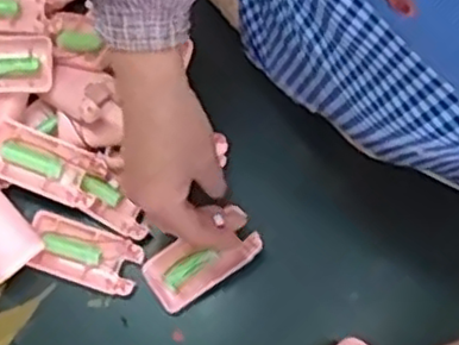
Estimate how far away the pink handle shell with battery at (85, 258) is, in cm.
61.3
